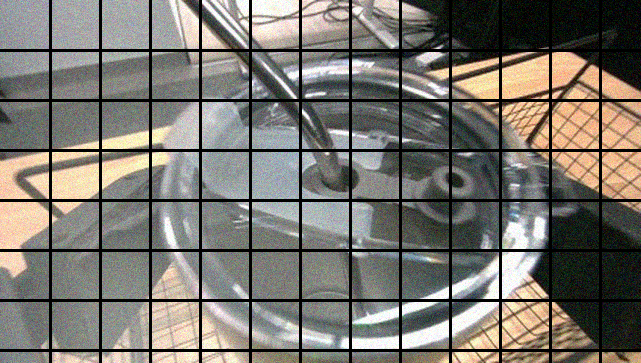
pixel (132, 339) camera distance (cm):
20.2
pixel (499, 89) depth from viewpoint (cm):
38.9
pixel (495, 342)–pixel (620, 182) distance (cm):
21.0
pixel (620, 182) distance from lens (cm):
29.3
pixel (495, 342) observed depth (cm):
20.5
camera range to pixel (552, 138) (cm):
33.2
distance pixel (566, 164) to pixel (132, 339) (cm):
38.3
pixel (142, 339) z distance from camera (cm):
20.2
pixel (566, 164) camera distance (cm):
30.7
